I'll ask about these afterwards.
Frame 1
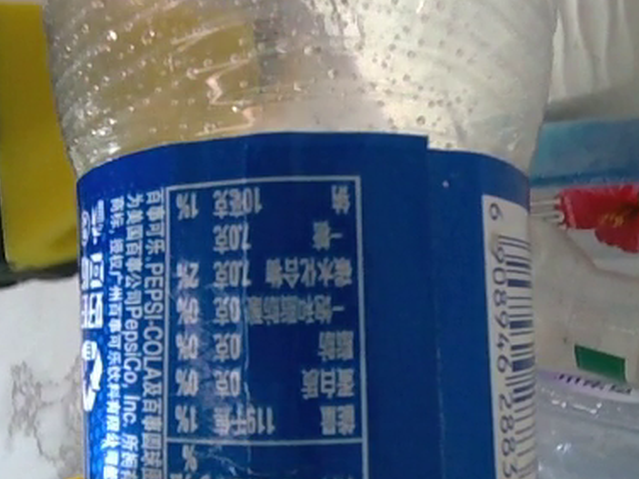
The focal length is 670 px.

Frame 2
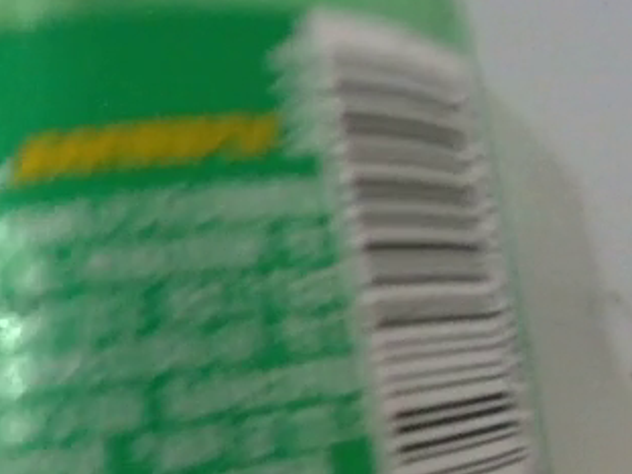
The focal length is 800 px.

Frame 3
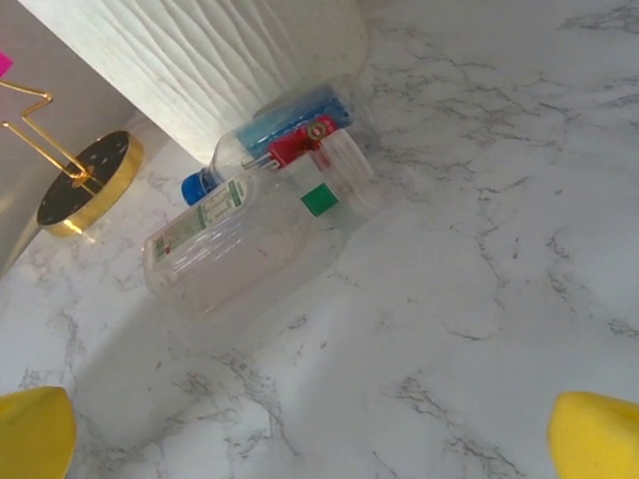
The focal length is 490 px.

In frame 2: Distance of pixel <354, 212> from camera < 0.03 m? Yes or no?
No.
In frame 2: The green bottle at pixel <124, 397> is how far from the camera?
0.052 m.
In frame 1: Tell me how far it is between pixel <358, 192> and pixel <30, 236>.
0.092 m.
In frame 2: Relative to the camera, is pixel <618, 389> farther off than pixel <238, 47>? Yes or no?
Yes.
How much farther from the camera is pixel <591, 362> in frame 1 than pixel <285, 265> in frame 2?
0.191 m.
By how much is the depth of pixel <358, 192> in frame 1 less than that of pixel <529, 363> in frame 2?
0.040 m.
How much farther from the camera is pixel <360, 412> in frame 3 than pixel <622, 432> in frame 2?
0.145 m.
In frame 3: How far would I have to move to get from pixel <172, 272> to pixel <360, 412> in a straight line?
0.146 m.
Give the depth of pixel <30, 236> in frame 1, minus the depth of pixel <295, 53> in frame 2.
0.065 m.
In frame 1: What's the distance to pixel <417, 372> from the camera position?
0.059 m.
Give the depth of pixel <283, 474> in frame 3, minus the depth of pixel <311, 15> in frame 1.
0.183 m.
